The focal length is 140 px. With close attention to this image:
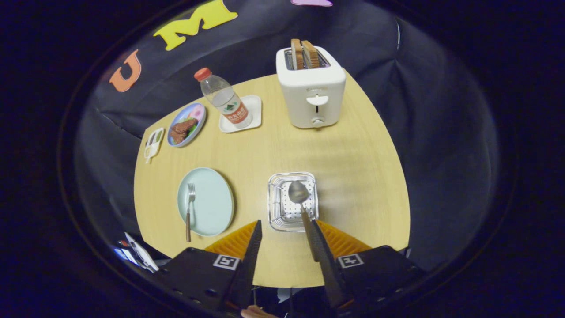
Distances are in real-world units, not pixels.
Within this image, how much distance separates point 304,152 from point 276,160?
7.0 cm

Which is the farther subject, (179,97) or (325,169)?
(179,97)

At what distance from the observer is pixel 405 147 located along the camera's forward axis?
51.3 centimetres

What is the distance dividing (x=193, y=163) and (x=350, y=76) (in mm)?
639

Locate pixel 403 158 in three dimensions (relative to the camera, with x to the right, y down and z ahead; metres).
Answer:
(0.592, -0.019, 0.536)

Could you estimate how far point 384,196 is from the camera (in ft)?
0.841

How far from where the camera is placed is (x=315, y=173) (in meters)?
0.308

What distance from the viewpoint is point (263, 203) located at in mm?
306

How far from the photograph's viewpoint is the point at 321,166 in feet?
1.022

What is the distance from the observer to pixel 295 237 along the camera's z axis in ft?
0.872

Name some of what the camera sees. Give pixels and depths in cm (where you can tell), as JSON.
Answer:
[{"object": "fork", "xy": [188, 222], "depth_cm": 27.9}, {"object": "plate", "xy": [212, 201], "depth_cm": 32.3}, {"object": "wire cutlery holder", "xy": [293, 201]}, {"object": "counter", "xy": [353, 176], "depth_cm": 28.9}]

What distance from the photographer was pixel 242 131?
385 mm

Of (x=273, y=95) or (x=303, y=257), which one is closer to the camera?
(x=303, y=257)

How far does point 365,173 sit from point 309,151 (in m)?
0.145

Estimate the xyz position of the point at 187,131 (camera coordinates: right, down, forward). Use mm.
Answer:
(-359, -128, 414)

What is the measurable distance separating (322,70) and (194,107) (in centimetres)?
50.5

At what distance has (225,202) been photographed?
31.4 centimetres

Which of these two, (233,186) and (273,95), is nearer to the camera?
(233,186)
